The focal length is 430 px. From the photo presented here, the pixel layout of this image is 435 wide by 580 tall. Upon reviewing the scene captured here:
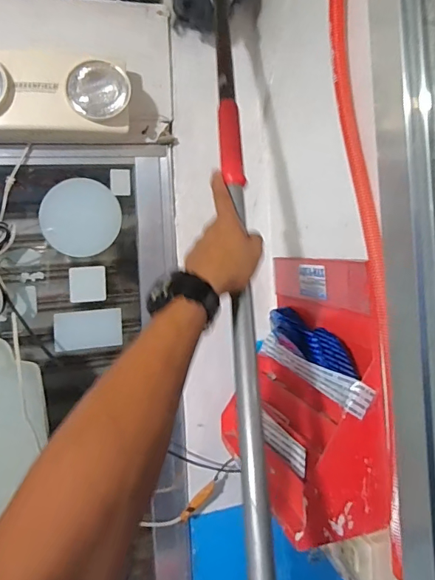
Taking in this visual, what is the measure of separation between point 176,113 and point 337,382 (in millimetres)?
557

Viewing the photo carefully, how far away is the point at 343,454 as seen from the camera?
58.1 cm

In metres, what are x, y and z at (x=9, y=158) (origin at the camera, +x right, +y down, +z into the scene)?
(-0.366, -0.233, 0.725)

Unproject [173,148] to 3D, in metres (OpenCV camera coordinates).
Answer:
(-0.087, -0.275, 0.807)

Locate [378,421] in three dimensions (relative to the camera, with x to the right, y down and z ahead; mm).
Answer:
(203, 161, 588)

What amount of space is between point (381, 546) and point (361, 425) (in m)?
0.14

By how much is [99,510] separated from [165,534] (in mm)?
716

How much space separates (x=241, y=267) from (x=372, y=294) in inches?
8.01

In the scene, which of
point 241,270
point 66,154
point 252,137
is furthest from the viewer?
point 252,137

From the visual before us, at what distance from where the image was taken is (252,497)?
0.41 m

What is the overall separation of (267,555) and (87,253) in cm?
55.6

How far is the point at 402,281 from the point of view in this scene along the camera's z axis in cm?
44.4

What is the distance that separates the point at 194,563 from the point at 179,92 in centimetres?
90.8

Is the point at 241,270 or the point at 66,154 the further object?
the point at 66,154

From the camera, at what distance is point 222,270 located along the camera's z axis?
433 mm

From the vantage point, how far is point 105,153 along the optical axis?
777mm

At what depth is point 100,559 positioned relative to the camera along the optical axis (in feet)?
0.95

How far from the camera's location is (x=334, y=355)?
63.9cm

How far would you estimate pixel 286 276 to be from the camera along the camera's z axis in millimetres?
793

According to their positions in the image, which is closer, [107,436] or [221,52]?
[107,436]

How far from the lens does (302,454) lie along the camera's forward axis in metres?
0.64

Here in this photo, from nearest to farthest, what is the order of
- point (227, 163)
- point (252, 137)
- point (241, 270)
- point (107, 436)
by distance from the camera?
point (107, 436) → point (241, 270) → point (227, 163) → point (252, 137)

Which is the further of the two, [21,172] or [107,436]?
[21,172]
